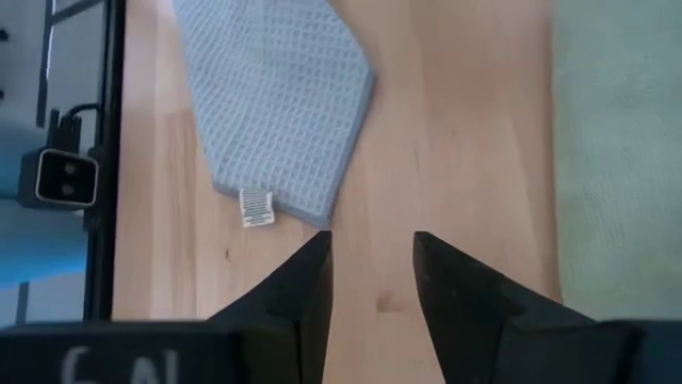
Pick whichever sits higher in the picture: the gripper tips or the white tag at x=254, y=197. In the picture, the white tag at x=254, y=197 appears higher than the gripper tips.
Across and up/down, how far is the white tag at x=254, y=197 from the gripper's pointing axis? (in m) Move 0.070 m left and 0.031 m down.
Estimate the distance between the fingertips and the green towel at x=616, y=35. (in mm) roughly 162 mm
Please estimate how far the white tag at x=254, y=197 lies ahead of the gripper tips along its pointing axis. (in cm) Estimated 12.5 cm.
